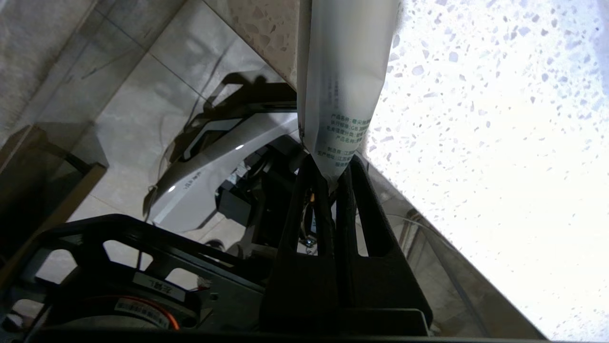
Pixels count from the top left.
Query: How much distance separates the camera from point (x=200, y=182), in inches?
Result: 35.0 in
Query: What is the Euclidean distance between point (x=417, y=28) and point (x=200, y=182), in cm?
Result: 83.4 cm
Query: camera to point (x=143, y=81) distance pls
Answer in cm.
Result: 95.3 cm
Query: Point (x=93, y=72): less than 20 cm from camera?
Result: no
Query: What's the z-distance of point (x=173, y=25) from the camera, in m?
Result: 0.884 m
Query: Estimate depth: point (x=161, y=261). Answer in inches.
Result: 8.8 in
